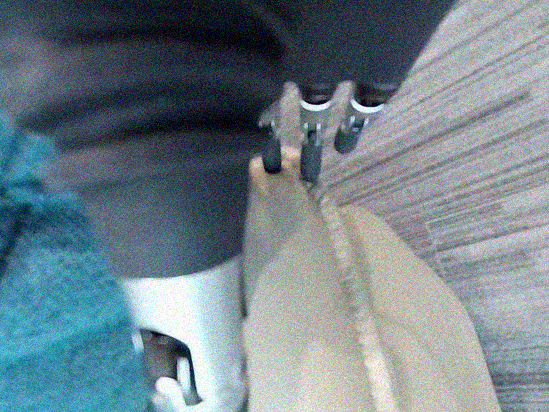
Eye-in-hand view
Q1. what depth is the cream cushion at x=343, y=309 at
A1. 0.108 m

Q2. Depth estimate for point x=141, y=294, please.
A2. 0.064 m

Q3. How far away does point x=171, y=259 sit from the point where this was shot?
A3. 0.061 m

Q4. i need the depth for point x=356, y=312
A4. 0.109 m

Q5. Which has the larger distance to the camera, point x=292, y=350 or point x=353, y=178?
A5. Point x=353, y=178

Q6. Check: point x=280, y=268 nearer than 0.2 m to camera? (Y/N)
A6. Y

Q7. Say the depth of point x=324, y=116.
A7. 0.159 m

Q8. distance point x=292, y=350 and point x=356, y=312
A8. 0.032 m

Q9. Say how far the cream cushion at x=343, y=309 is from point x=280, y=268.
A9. 0.032 m

